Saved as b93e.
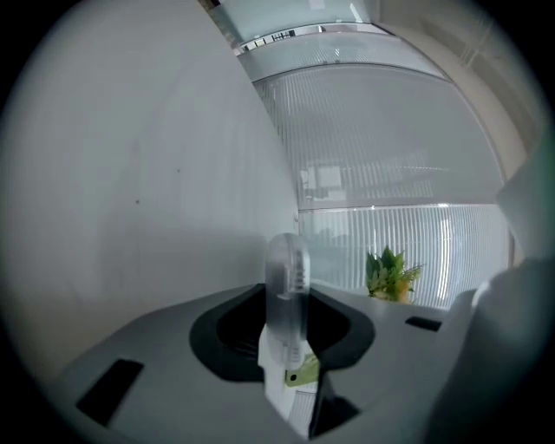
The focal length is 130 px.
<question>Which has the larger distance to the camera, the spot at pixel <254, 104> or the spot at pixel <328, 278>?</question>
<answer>spot at pixel <328, 278></answer>
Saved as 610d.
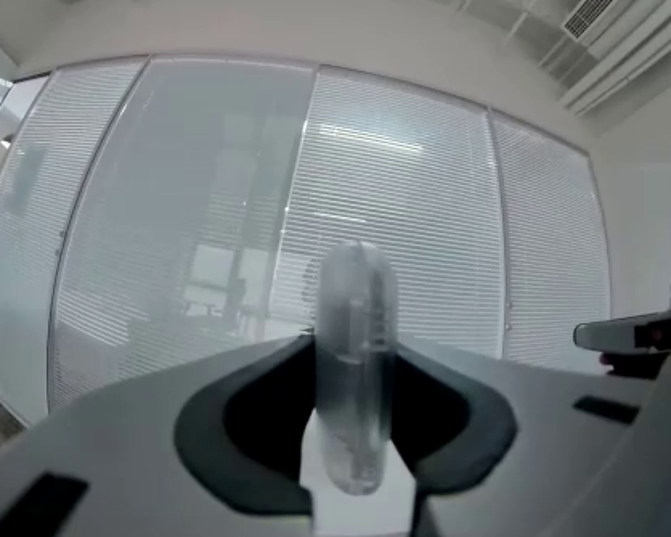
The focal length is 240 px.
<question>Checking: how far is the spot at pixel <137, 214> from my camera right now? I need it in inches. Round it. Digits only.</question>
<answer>32</answer>
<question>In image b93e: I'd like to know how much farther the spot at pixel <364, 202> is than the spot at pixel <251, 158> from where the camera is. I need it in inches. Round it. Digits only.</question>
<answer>11</answer>
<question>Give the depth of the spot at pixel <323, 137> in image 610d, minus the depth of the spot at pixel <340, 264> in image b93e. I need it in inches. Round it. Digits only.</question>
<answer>18</answer>
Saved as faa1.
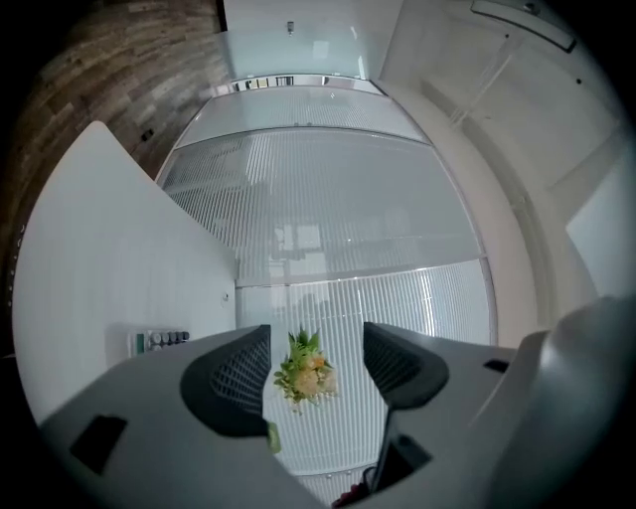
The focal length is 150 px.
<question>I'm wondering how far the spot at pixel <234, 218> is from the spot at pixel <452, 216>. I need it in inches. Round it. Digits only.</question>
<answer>49</answer>
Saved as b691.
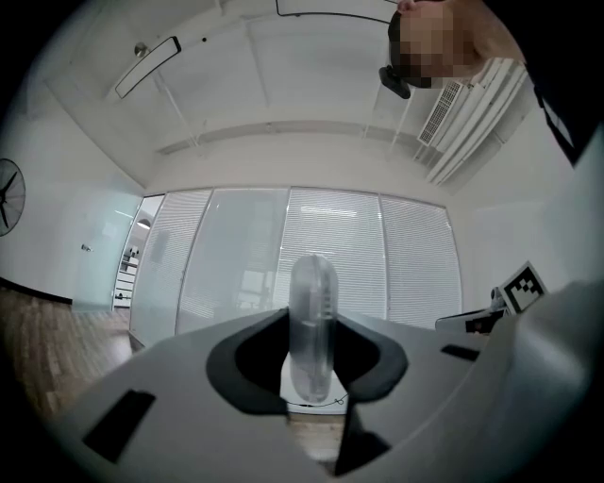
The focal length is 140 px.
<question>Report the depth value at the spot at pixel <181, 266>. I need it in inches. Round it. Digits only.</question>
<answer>49</answer>
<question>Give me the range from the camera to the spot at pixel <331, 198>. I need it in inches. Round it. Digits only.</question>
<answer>57</answer>
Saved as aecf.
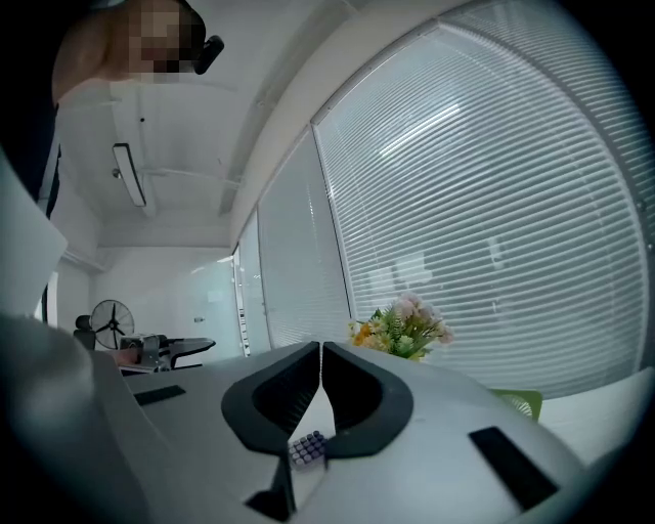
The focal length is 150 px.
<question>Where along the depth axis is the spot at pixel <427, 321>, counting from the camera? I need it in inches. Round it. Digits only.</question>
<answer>12</answer>
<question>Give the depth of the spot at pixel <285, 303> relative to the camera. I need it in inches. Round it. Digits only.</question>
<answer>42</answer>
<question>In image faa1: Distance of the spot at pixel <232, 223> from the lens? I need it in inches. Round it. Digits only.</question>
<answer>25</answer>
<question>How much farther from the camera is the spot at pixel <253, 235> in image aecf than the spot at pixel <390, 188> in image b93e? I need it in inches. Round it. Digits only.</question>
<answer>46</answer>
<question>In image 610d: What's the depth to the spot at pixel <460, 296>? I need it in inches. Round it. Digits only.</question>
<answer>38</answer>
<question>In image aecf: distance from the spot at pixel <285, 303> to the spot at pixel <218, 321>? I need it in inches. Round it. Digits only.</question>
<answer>80</answer>
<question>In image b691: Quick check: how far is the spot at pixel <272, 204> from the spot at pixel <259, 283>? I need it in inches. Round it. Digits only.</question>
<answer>32</answer>
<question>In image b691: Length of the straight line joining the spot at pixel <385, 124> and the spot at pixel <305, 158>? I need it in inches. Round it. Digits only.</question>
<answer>46</answer>
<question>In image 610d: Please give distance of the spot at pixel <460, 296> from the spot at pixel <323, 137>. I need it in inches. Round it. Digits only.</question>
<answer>35</answer>
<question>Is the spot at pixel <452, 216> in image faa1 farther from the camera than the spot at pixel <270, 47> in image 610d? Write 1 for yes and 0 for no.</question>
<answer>0</answer>
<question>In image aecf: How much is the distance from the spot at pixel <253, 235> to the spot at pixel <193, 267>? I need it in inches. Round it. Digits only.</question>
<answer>64</answer>
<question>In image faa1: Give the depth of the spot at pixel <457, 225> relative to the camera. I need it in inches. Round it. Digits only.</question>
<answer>29</answer>
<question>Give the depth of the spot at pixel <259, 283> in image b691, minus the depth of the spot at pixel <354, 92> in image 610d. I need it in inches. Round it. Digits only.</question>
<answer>9</answer>
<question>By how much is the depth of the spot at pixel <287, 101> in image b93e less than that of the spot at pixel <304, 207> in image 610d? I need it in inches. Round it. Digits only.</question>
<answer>13</answer>
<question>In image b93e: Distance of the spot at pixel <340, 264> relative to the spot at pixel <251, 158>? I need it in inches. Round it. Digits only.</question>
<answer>19</answer>
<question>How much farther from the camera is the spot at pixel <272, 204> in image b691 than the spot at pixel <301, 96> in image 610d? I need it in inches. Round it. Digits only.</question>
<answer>21</answer>
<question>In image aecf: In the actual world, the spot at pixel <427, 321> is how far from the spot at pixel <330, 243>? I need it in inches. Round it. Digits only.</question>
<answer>21</answer>
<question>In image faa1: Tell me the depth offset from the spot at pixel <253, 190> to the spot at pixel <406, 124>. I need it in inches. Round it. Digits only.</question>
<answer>12</answer>
